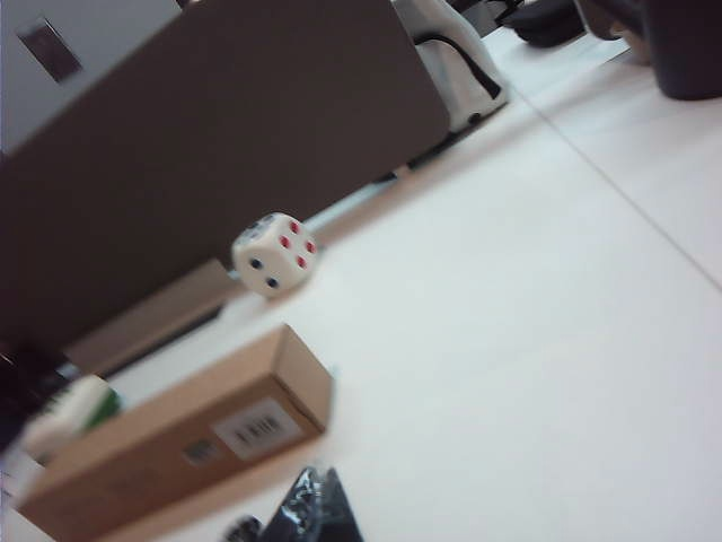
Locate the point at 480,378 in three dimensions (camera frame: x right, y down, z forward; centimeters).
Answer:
(7.5, 7.3, 34.3)

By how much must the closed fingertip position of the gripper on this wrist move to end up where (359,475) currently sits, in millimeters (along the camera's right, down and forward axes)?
(4, 97, 240)

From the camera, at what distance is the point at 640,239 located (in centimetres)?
36.4

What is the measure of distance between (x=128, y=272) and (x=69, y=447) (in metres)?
0.429

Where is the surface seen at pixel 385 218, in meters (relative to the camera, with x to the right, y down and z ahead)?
(0.024, -0.069, 0.695)

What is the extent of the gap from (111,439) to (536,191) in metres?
0.449

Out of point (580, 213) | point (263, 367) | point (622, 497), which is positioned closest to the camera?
point (622, 497)

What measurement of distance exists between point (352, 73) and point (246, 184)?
227mm

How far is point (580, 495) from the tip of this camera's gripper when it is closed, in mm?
196

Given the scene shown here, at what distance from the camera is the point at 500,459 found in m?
0.284

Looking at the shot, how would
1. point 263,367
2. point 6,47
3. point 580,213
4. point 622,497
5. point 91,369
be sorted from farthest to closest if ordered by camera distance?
point 6,47 > point 91,369 > point 580,213 > point 263,367 > point 622,497

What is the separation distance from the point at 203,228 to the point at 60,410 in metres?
0.322

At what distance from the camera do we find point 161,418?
16.19 inches

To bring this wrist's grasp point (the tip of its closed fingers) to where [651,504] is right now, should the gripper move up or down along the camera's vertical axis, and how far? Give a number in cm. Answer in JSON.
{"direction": "down", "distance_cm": 6.4}

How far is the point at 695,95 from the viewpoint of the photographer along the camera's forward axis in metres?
0.471

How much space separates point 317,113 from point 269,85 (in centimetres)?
7.3

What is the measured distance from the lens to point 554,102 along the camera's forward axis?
68.4cm

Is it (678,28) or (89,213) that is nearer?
(678,28)

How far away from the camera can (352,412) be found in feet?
1.288

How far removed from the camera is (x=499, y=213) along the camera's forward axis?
51.5 cm

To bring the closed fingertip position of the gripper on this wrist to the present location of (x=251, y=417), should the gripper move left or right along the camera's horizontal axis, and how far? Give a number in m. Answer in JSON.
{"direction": "left", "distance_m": 0.079}

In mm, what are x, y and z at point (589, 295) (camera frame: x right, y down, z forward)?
(150, 17, 348)

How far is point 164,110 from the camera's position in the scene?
715mm

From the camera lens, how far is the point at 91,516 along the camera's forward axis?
44.5 cm

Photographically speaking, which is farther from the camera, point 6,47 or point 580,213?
point 6,47

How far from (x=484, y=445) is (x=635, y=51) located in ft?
1.747
